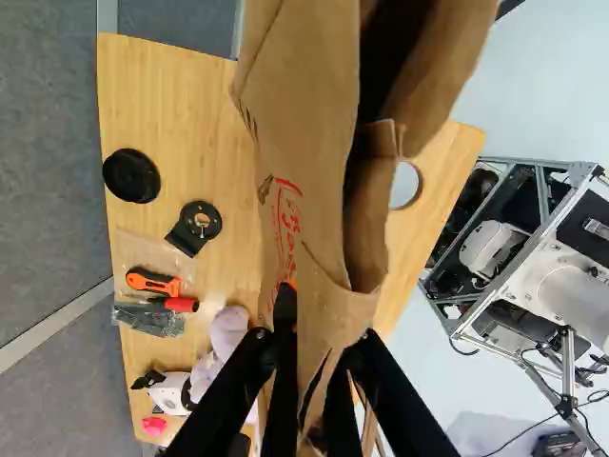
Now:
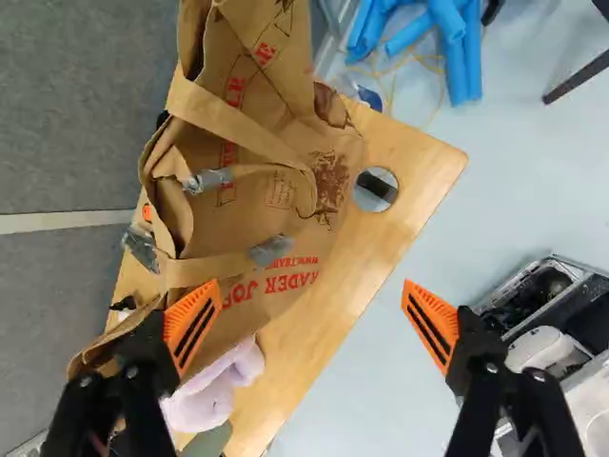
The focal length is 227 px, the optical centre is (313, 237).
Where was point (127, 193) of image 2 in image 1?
[94, 265]
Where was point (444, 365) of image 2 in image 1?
moved
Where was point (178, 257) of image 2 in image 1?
moved
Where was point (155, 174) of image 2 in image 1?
moved
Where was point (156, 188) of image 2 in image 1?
moved
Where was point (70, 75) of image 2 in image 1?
out of view
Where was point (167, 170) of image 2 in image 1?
moved
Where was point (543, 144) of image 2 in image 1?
[484, 72]
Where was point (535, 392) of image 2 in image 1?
on the gripper
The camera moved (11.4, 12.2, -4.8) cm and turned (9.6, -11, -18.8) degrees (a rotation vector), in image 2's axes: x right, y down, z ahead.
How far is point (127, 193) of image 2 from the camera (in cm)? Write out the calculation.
In image 1: (94, 265)
Lens distortion: small
Without the rotation = (94, 265) rotated by (-9.6, 11, 18.8) degrees = (160, 240)
Parallax in y = 240 - 193 = 47 px
Pixels from centre = 240 - 237 = 3 px
Depth = (focal length * move down - pixels from centre * move ahead) / parallax = (227 * 12.2 - 3 * (-4.8)) / 47 = (2769.4 - (-14.4)) / 47 = 2783.8 / 47 = 59.2 cm
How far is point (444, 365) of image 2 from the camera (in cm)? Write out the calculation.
In image 1: it moved, so can't triangulate
Depth ≈ 12.3 cm
